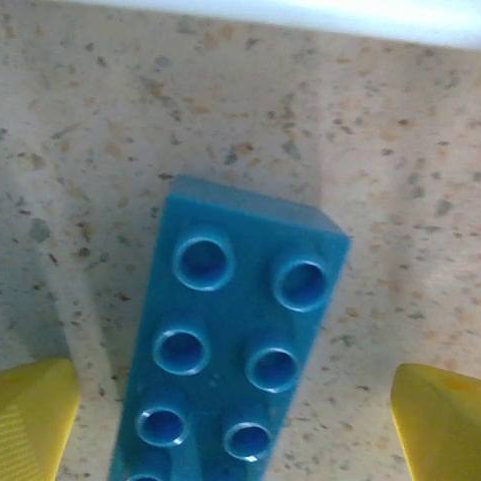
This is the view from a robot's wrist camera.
The blue brick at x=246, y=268 is the target. How far do I shift sideways and vertically to align? Answer: 0.1 inches to the right, 1.6 inches up
